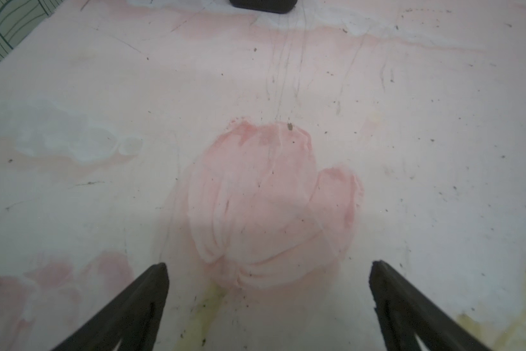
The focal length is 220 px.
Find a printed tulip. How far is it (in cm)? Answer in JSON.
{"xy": [265, 206], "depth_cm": 13.7}
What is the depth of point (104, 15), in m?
0.219
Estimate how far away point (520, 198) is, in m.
0.144
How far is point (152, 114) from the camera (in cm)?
16.6
